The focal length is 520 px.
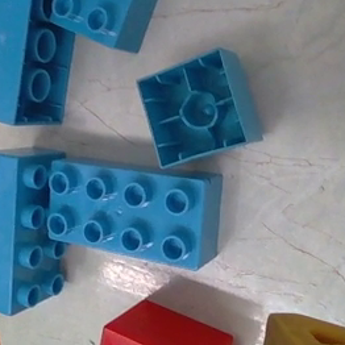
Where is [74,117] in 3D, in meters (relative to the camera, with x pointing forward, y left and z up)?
(0.216, 0.042, 0.023)

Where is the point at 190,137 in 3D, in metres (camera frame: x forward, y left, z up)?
(0.183, -0.006, 0.012)

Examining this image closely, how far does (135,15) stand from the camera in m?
0.186

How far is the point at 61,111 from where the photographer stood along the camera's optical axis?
0.707ft

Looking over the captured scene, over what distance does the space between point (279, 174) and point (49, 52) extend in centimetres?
10.2

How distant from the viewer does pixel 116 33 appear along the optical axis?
0.600ft

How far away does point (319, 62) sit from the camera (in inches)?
6.90

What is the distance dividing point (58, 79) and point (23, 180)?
47mm

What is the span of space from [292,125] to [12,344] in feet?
0.538

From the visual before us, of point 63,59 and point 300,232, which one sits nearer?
point 300,232

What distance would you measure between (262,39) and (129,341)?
0.373ft

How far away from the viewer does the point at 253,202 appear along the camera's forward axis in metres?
0.189

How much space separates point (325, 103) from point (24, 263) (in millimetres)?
125

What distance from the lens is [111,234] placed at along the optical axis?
19.1 centimetres

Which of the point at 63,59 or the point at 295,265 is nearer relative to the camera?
the point at 295,265

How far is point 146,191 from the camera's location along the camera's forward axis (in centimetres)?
18.1

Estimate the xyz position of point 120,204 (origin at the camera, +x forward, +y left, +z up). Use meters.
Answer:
(0.189, 0.019, -0.012)

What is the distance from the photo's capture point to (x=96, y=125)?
0.212m

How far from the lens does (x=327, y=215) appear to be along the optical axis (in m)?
0.179

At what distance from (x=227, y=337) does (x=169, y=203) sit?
5.7 centimetres
